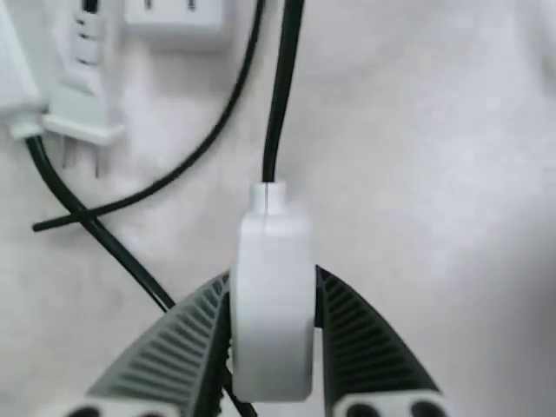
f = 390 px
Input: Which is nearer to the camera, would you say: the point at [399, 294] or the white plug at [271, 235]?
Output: The white plug at [271, 235].
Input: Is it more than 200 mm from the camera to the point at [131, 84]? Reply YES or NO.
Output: NO.
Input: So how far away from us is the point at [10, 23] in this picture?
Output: About 115 mm.
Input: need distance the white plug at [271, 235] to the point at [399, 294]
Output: About 69 mm.
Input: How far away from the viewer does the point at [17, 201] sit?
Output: About 151 mm.
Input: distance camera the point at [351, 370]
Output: About 84 mm.
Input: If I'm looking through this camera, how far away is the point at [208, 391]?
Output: About 80 mm.
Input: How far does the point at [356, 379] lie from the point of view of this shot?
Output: About 81 mm.
